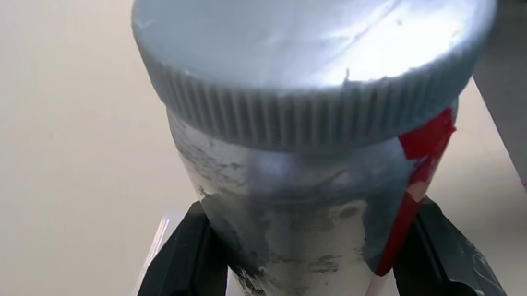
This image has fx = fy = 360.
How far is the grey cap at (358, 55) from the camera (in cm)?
5.4
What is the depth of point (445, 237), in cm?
8.6
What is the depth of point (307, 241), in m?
0.072
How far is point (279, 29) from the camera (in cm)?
5.2
